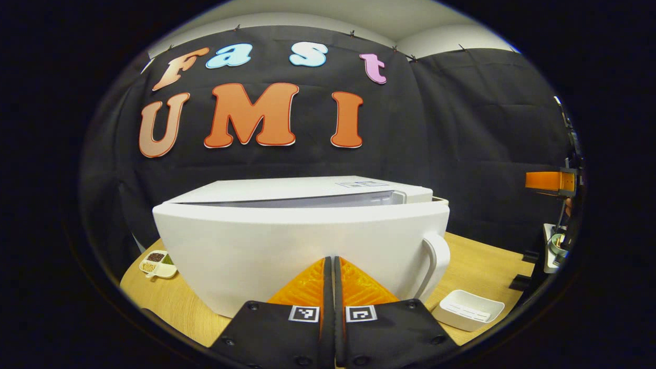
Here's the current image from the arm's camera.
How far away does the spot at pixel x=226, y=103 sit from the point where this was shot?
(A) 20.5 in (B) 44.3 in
(A) 20.5 in
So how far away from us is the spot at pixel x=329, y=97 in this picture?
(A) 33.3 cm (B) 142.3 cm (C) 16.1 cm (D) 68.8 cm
(D) 68.8 cm
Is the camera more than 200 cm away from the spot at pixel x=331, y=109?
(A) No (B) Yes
(A) No
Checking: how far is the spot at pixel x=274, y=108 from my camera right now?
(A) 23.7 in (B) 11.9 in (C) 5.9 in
(A) 23.7 in
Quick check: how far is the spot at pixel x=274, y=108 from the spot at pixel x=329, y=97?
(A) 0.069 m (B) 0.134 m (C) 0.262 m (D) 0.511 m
(C) 0.262 m
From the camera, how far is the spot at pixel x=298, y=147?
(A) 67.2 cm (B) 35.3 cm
(A) 67.2 cm
